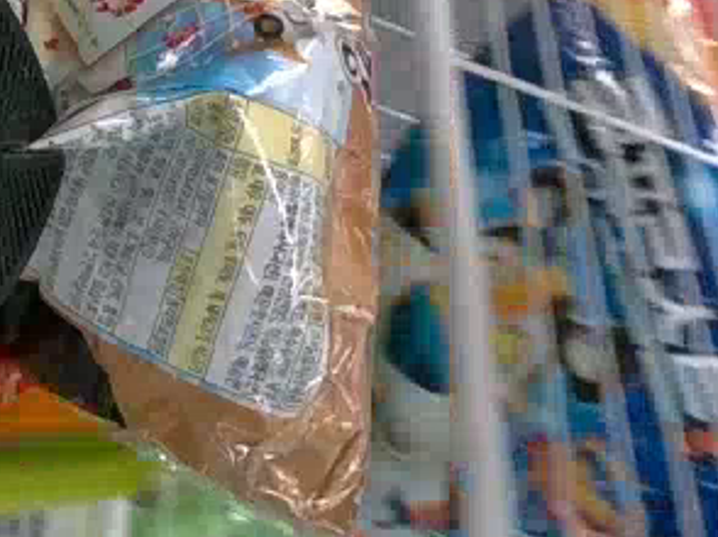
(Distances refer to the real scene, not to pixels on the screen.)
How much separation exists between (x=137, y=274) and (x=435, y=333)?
0.932ft

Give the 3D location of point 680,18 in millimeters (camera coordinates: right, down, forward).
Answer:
(157, -122, 455)

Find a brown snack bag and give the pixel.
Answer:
(235, 235)

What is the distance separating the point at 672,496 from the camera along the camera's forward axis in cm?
38.7

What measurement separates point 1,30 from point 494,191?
0.330 m

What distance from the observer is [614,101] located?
0.432 metres

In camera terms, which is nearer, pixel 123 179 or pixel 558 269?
pixel 123 179

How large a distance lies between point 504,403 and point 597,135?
0.420 ft

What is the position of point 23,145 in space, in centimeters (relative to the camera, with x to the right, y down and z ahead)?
(-5.9, -2.2, 16.9)

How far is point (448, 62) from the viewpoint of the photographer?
30.4 centimetres

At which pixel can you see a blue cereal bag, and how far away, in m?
(689,296), 0.407 m

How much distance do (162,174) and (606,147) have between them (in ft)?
0.956

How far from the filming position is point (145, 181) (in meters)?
0.185

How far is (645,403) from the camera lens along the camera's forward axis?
1.311 ft

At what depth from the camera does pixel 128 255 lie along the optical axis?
18.8 cm

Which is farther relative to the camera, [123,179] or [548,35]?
[548,35]

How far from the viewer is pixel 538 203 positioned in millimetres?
445

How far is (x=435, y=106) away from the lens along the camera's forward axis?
11.72 inches
